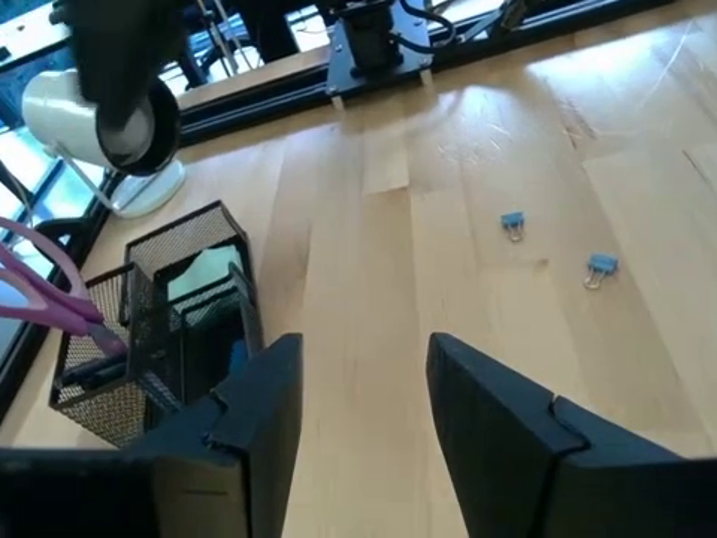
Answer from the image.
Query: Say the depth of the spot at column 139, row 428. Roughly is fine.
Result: ~32 centimeters
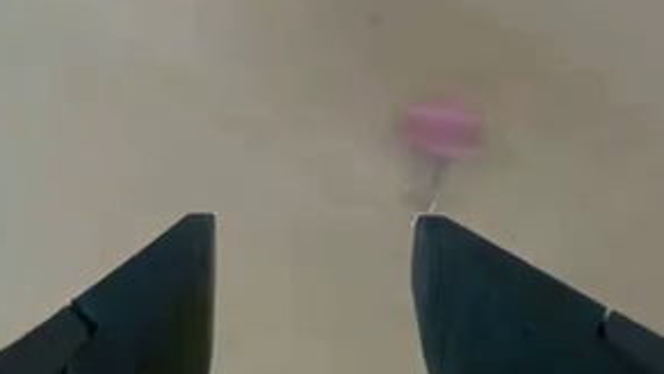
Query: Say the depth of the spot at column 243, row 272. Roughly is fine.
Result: ~19 centimeters
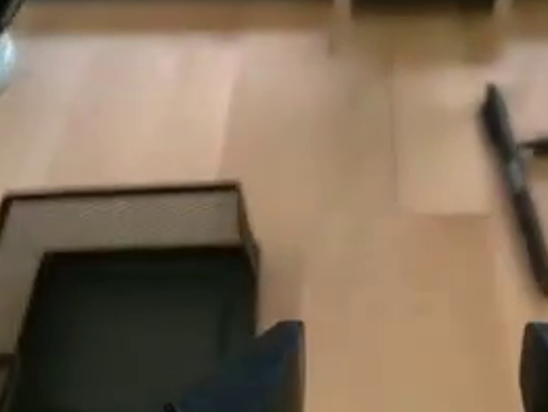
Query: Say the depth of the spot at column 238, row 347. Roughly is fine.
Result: ~30 centimeters
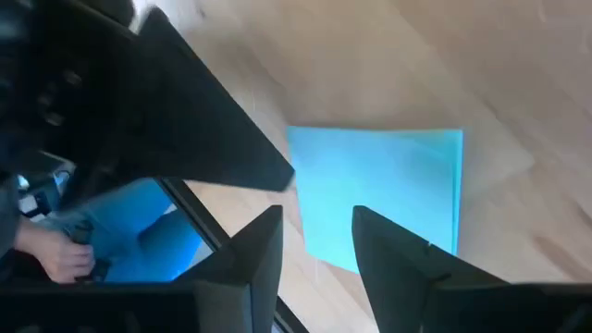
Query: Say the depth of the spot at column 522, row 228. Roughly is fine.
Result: ~10 centimeters
